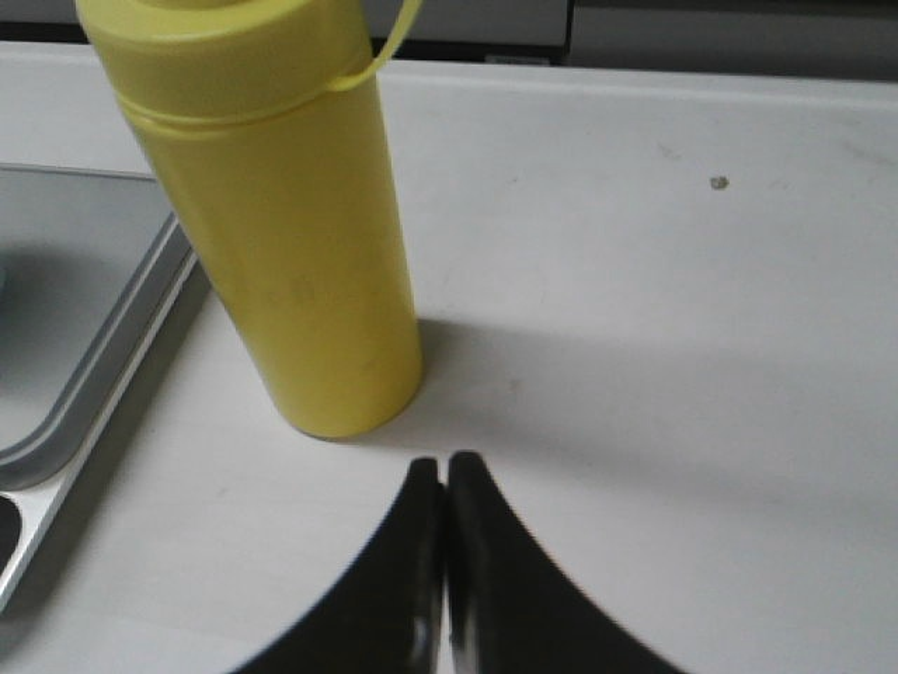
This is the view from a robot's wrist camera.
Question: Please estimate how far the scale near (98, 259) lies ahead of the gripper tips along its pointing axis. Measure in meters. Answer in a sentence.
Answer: Along where the gripper points, the separation between its tips and the scale is 0.174 meters.

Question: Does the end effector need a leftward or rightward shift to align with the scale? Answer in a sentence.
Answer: From the hand's current position, the scale is to the left.

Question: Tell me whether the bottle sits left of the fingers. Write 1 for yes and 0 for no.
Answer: 1

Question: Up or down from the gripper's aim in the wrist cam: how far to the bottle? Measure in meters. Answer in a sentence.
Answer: From the hand camera's perspective, the bottle is offset from the gripper centerline by 0.063 meters up.

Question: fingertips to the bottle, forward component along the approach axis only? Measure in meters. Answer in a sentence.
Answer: Along the tool axis, the bottle sits beyond the tool tip by 0.057 meters.

